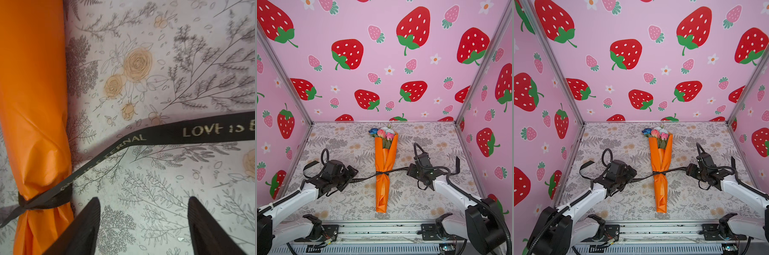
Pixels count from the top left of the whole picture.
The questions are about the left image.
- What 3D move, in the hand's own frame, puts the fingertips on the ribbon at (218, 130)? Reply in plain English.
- In gripper coordinates, the offset from the fingertips to the ribbon at (218, 130) is 0.074 metres to the right, 0.020 metres up and 0.059 metres forward.
